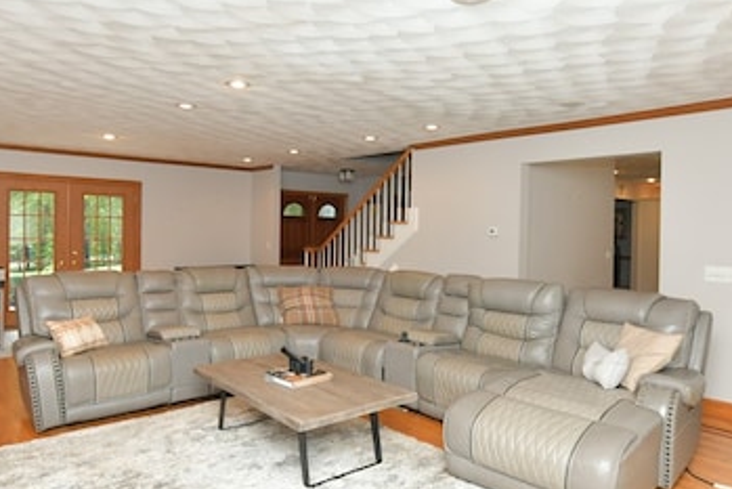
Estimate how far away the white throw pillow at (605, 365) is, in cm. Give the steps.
Edges: (582, 360), (627, 372)
Physical span ~ 29.0 cm
Span in the image = sqrt((627 - 582)**2 + (372 - 360)**2) = 47 px
Focal length ~ 570 px
Depth = focal length * physical span / span in the image = 570 * 29.0 / 47 = 351.7 cm
